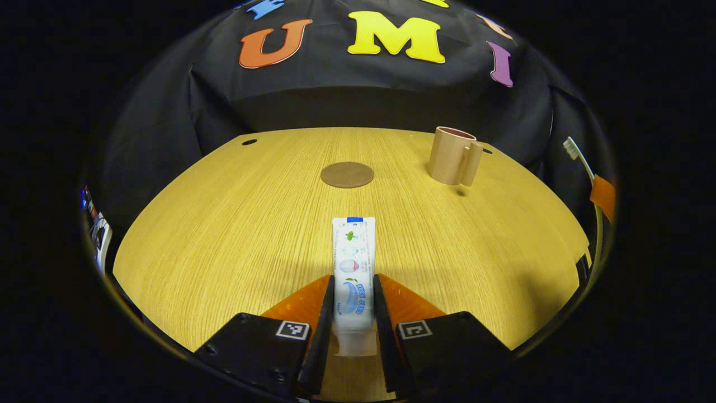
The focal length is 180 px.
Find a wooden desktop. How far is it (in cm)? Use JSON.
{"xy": [235, 224], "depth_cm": 19.3}
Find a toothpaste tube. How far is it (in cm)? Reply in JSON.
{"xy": [353, 268], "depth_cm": 12.6}
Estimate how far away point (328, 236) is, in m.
0.188
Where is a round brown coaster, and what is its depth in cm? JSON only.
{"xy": [347, 174], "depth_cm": 29.5}
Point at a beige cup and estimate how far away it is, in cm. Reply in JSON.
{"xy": [452, 162], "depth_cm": 25.6}
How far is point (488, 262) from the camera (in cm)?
15.8
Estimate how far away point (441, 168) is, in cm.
27.6
